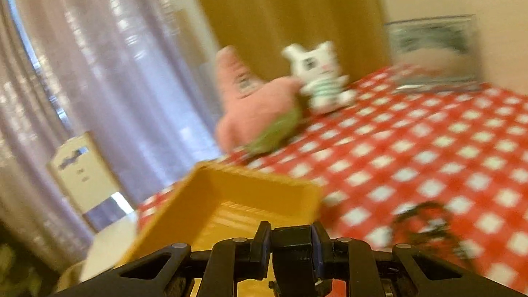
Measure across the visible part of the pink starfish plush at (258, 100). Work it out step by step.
Real size ~ 16.9 cm
Edge pixels: (222, 99), (296, 103)
Size in pixels = sqrt((296 - 222)**2 + (103 - 99)**2) = 74 px
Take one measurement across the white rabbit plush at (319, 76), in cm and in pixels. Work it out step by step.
Real size ~ 15.6 cm
Edge pixels: (308, 51), (335, 109)
Size in pixels = sqrt((335 - 308)**2 + (109 - 51)**2) = 64 px
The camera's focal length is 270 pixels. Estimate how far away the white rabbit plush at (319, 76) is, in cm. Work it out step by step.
Distance = focal length * real size / size in pixels = 270 * 15.6 / 64 = 65.8 cm
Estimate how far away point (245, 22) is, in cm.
58.6
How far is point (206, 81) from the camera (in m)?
1.348
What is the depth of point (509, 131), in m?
0.383
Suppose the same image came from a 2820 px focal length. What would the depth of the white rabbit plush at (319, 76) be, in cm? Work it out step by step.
Distance = focal length * real size / size in pixels = 2820 * 15.6 / 64 = 687.4 cm
